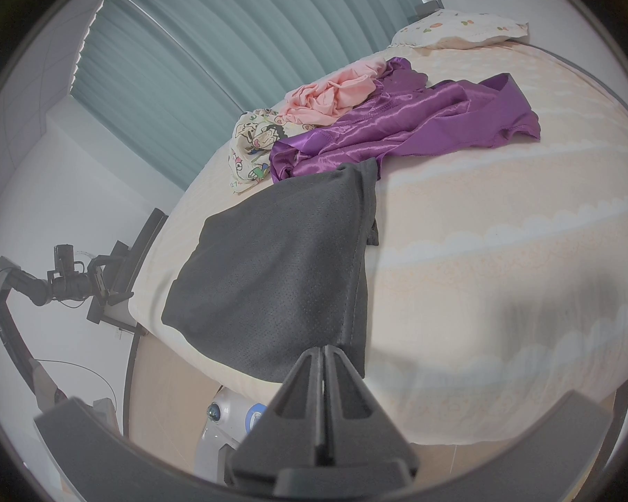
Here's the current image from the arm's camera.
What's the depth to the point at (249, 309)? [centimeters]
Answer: 11.8 cm or so.
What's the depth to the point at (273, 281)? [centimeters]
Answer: 11.4 cm or so.
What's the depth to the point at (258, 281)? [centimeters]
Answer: 12.5 cm or so.
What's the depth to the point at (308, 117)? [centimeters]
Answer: 26.9 cm or so.
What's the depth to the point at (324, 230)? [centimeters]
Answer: 11.7 cm or so.
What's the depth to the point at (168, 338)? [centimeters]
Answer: 25.8 cm or so.
